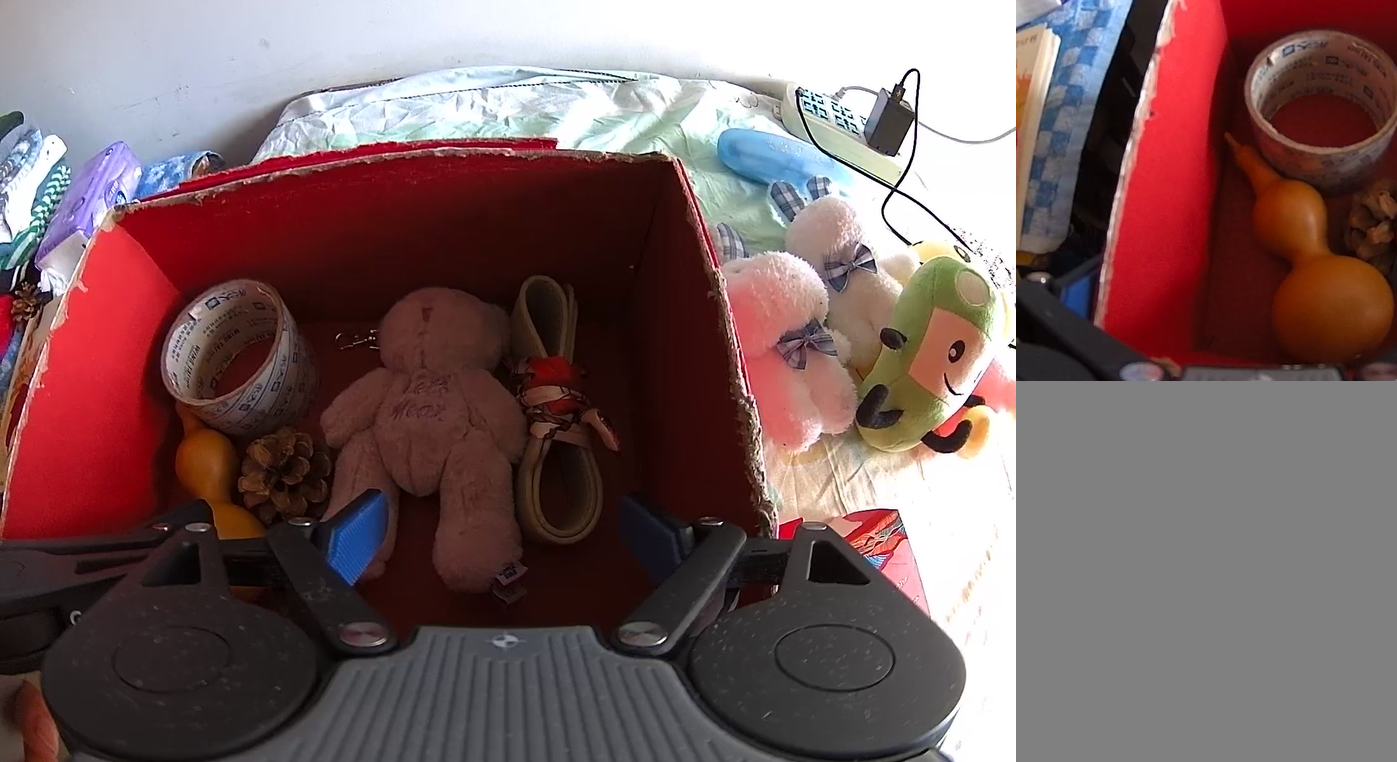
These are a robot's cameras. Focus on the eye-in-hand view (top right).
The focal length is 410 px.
the pine cone at pixel (1393,218) camera range (inches) ... 7.7
range to the orange gourd at pixel (1329,312) (inches) ... 6.6
which nearer the red cardboard box at pixel (1186,130) vs the blue checked towel at pixel (1087,97) ... red cardboard box
distance from camera to the tape roll at pixel (1324,152) (inches) ... 7.6
